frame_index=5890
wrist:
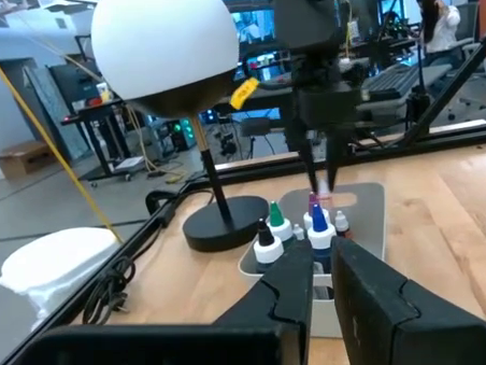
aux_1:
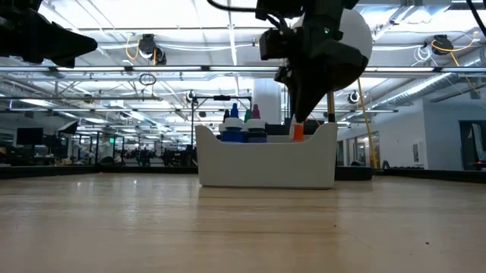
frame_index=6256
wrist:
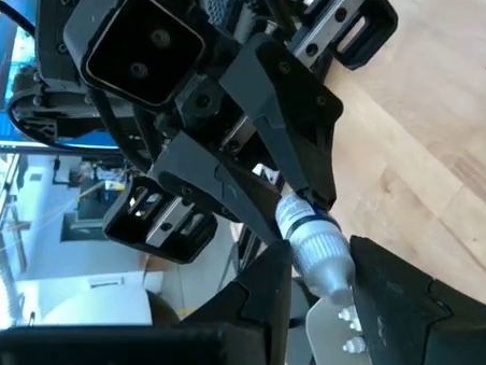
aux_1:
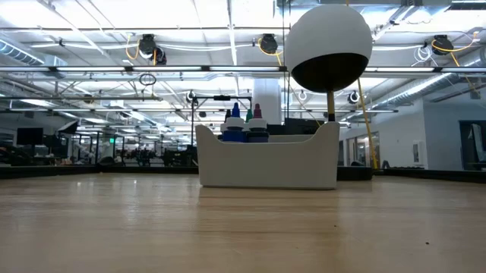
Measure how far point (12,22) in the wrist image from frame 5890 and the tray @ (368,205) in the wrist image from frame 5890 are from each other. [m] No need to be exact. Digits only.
5.60
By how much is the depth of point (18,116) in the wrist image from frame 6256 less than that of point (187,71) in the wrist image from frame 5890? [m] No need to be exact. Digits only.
0.09
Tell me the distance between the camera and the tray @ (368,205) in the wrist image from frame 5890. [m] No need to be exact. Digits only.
0.45
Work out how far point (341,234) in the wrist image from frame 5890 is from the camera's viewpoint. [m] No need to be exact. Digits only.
0.46
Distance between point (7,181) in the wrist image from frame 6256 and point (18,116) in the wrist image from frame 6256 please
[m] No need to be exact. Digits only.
5.23
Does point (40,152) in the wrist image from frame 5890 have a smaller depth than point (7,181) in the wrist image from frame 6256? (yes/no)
no
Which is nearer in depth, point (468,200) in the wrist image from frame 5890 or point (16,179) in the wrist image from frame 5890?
point (468,200) in the wrist image from frame 5890
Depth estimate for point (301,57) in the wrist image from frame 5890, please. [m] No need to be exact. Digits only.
0.36
